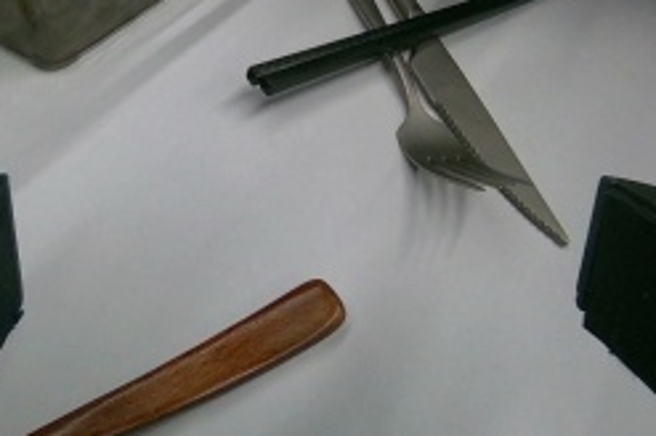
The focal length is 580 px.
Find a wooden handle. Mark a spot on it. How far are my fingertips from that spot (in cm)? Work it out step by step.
Where the fingertips would meet: at (296, 195), depth ≈ 11.4 cm
Wooden handle: at (189, 378), depth ≈ 14.9 cm
Forward = object depth − fingertip depth = 14.9 − 11.4 = 3.5 cm
Right of the fingertips ≈ -2.4 cm
Down from the fingertips ≈ 5.0 cm
Straight-line distance = √(forward² + right² + down²) = √(3.5² + (-2.4)² + 5.0²) = 6.6 cm
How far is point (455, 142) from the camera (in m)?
0.219
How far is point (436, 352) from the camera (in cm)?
16.4
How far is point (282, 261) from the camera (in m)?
0.180
